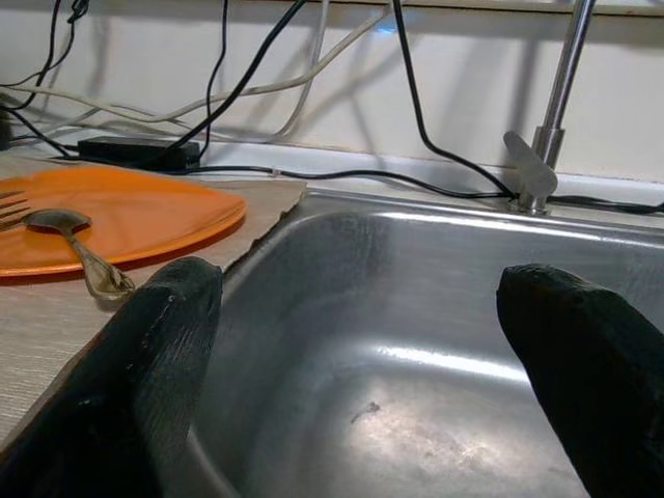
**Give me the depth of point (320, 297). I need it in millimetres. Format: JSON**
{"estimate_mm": 420}

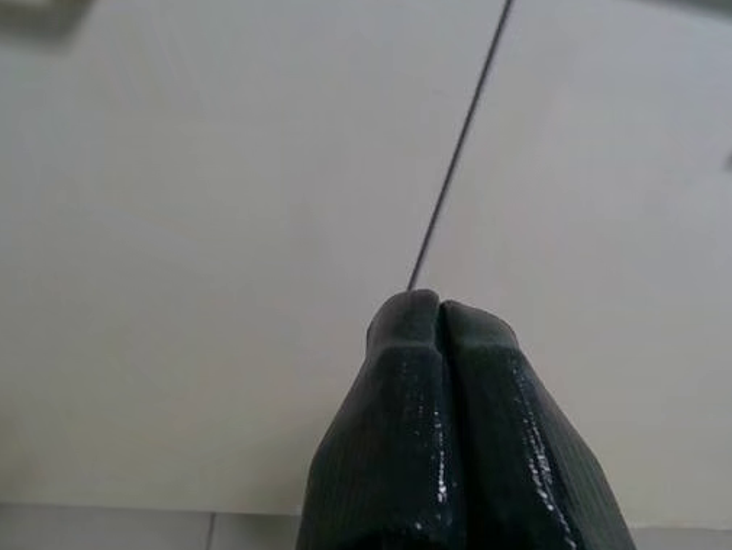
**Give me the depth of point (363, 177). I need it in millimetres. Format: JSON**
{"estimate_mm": 367}

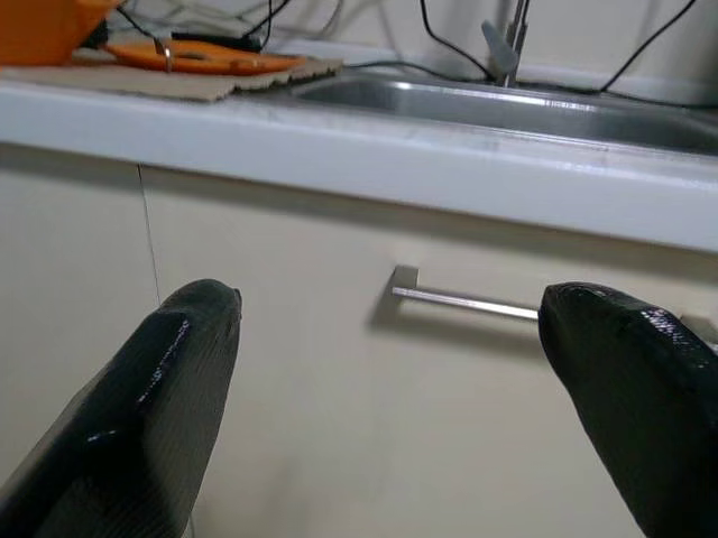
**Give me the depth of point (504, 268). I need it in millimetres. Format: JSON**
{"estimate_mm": 276}

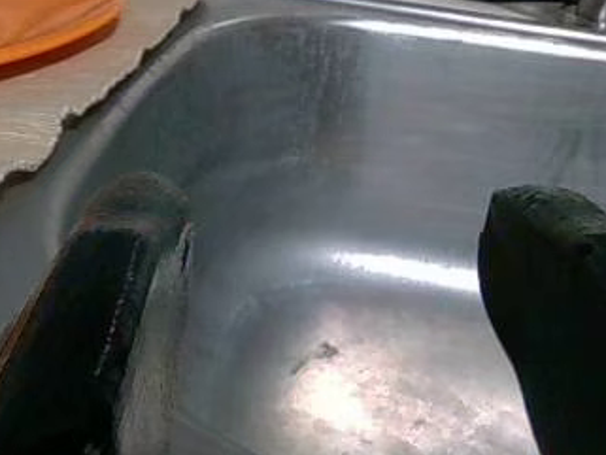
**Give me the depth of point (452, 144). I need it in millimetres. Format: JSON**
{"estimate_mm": 475}

